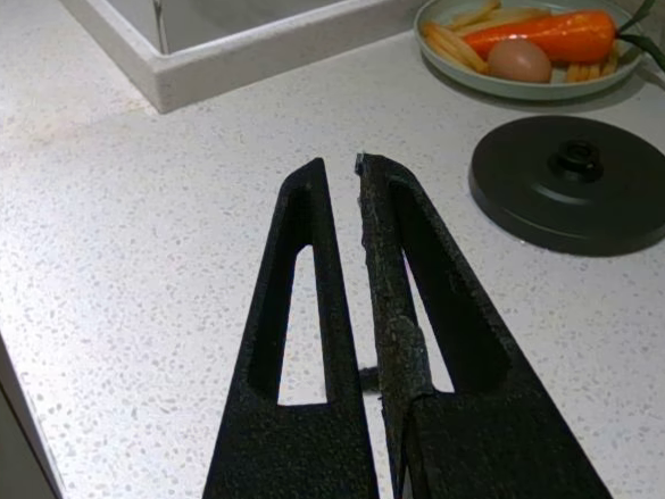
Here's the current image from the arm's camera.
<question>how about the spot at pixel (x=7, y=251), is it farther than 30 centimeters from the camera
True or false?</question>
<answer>true</answer>
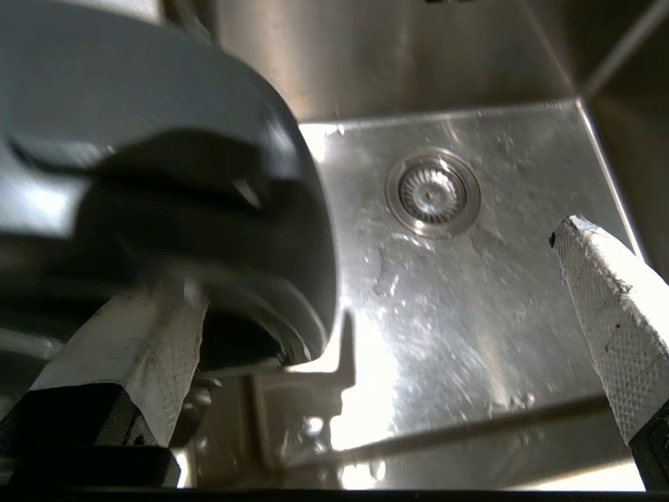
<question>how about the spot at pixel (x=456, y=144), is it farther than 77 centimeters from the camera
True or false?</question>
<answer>false</answer>
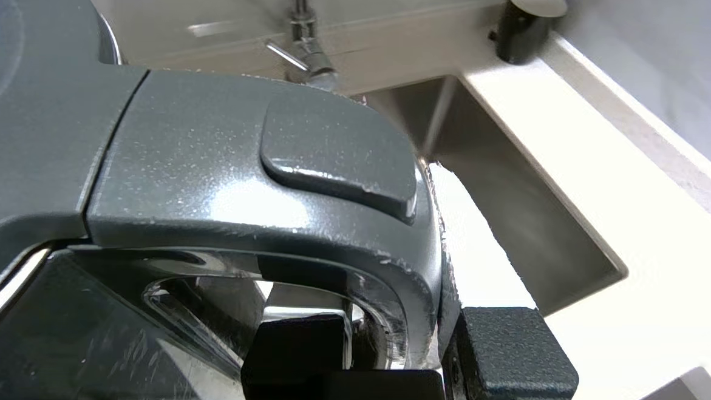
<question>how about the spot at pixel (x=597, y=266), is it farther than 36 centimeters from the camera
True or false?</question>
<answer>true</answer>
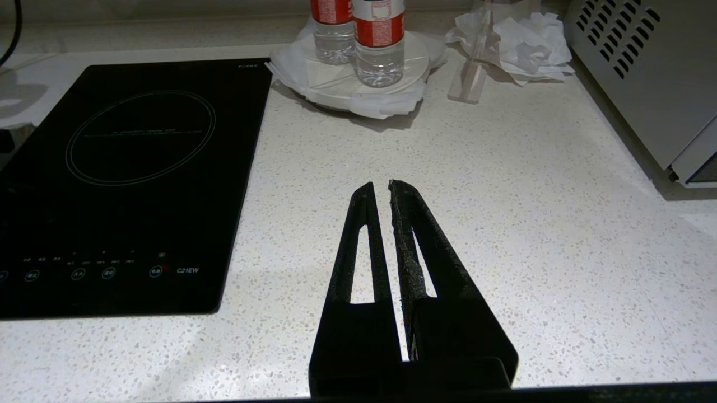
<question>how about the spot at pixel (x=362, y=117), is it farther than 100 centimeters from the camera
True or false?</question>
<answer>false</answer>
